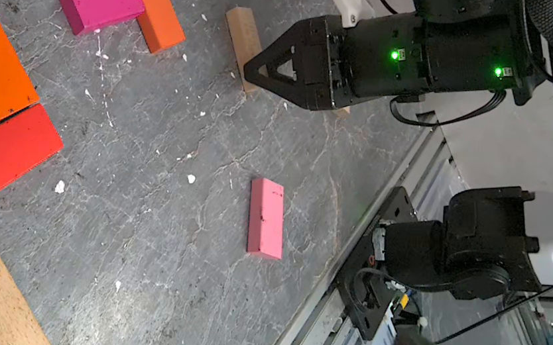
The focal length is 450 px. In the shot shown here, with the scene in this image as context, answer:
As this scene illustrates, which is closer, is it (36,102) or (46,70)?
(36,102)

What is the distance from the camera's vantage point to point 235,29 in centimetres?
40.8

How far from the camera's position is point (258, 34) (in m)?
0.45

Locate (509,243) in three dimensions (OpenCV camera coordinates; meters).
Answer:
(0.191, 0.053, 0.449)

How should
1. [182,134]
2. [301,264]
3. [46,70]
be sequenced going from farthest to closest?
[301,264] > [182,134] > [46,70]

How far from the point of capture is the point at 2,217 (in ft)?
0.74

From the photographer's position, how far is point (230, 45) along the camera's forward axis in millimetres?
407

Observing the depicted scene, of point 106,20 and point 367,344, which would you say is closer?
point 106,20

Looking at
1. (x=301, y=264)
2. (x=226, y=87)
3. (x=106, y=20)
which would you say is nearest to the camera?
(x=106, y=20)

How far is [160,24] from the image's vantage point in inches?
12.66

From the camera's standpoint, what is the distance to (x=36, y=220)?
0.787ft

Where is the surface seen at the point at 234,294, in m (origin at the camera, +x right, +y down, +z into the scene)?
(-0.037, 0.088, 0.363)

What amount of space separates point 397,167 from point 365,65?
31.7 centimetres

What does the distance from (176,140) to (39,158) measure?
0.12m

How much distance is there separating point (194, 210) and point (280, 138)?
5.41 inches

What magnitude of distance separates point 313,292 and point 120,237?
0.22 metres

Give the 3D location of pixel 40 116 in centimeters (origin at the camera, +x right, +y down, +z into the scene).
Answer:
(-13.6, -2.9, 23.3)

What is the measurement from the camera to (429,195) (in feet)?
2.29

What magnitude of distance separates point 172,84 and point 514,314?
0.74 m

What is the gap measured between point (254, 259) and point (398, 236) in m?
0.20

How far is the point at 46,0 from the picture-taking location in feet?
0.85

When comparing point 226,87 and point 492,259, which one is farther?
point 492,259

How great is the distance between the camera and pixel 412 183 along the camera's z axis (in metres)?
0.66
